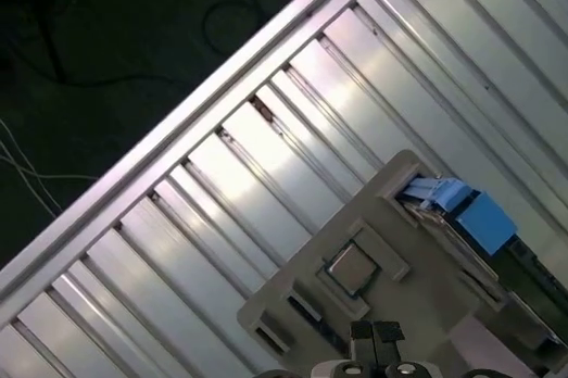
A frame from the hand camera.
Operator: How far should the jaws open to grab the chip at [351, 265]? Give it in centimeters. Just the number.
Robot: 3.4
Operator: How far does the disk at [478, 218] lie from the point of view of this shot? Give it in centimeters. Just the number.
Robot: 21.8
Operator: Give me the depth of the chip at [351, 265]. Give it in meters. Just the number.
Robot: 0.359
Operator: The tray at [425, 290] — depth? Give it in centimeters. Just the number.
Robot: 36.9
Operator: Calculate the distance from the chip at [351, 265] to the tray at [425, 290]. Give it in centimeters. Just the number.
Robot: 6.9
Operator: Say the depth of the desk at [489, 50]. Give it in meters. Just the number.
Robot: 0.380
